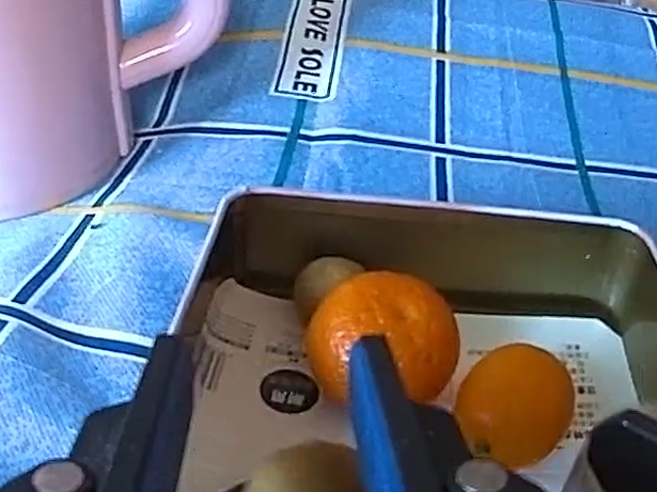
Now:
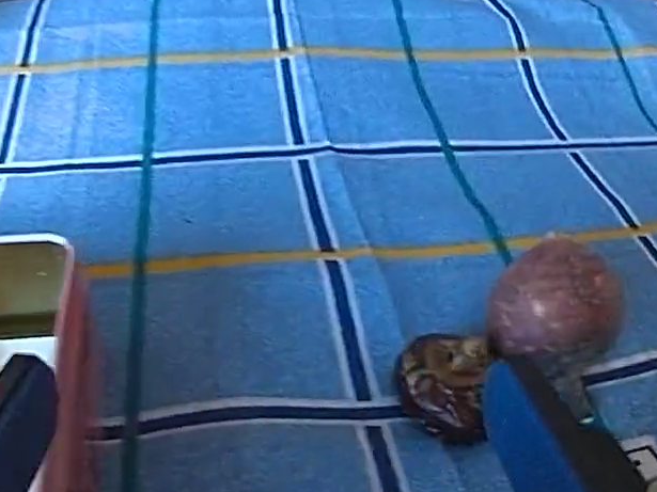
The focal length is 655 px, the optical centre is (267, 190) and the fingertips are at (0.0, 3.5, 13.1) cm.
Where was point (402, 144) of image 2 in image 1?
out of view
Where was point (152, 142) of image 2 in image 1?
[581, 149]
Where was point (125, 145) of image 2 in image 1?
[557, 148]
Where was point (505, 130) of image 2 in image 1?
out of view
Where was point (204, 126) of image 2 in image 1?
[620, 143]
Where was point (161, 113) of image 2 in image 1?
[582, 124]
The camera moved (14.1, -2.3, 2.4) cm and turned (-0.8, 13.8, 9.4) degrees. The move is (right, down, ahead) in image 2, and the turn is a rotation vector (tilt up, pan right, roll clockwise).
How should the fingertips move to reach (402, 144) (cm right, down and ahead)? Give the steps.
In image 1: out of view, so can't triangulate
Depth by eye ≈ 33.6 cm
Right of the camera = (x - centre x) × depth / focal length = (402 - 267) × 33.6 / 655 = 6.9 cm
Down from the camera = (y - centre y) × depth / focal length = (144 - 190) × 33.6 / 655 = -2.4 cm
Offset = (right, down, depth) - fingertips = (6.9, -2.4, 33.6) - (0.0, 3.5, 13.1) = (6.9, -5.9, 20.5) cm
Would closing now pinch that exact spot? no
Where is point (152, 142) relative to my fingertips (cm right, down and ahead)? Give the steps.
In image 1: (581, 149)
Lens distortion: too large to triangulate
Depth by eye ≈ 33.4 cm
Right of the camera = (x - centre x) × depth / focal length = (152 - 267) × 33.4 / 655 = -5.9 cm
Down from the camera = (y - centre y) × depth / focal length = (142 - 190) × 33.4 / 655 = -2.4 cm
Offset = (right, down, depth) - fingertips = (-5.9, -2.4, 33.4) - (0.0, 3.5, 13.1) = (-5.9, -5.9, 20.3) cm
Would closing now pinch that exact spot? no
